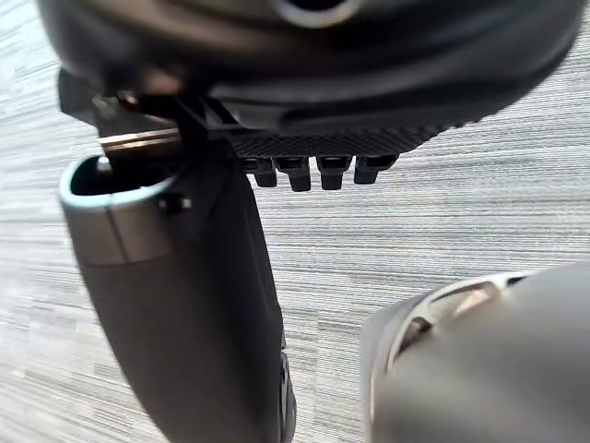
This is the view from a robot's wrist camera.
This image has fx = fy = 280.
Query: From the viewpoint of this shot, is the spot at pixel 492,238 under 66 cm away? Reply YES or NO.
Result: YES
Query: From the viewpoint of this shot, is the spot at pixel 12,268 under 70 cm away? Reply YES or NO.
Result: NO
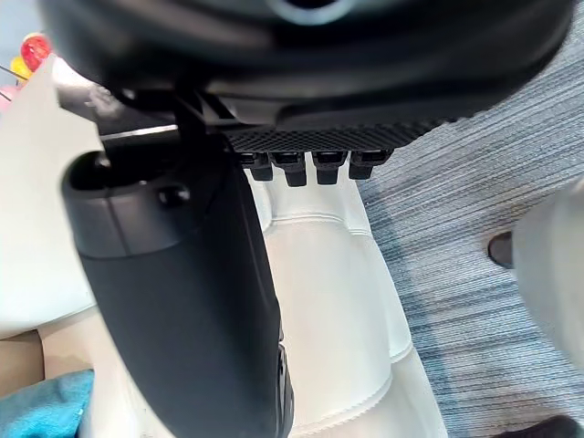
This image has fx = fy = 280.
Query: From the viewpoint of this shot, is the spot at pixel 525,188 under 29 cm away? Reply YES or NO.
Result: NO
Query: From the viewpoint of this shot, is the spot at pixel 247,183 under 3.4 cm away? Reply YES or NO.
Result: NO
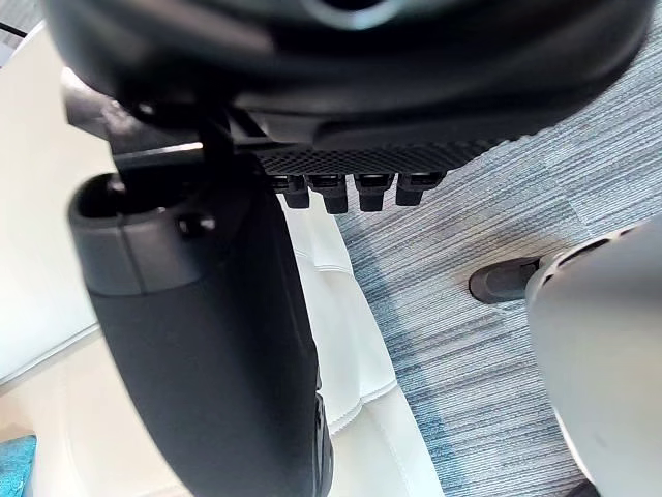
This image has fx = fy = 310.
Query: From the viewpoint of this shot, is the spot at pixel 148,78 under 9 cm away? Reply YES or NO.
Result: YES
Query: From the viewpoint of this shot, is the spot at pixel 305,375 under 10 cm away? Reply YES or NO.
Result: YES
